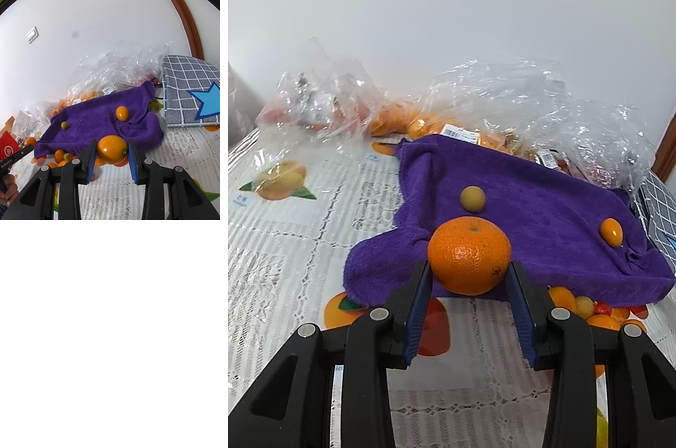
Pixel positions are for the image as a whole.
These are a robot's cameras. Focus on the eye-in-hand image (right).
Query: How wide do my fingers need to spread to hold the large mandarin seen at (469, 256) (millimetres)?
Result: 39 millimetres, roughly.
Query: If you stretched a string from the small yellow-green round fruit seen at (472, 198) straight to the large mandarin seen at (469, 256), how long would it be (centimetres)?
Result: About 14.8 centimetres, straight-line.
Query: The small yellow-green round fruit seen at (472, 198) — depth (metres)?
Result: About 0.252 metres.
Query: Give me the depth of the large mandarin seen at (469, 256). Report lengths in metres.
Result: 0.107 metres or so.
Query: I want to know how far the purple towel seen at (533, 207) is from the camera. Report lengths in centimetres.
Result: Depth: 31.7 centimetres.
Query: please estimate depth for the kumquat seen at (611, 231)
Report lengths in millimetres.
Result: The depth is 295 millimetres.
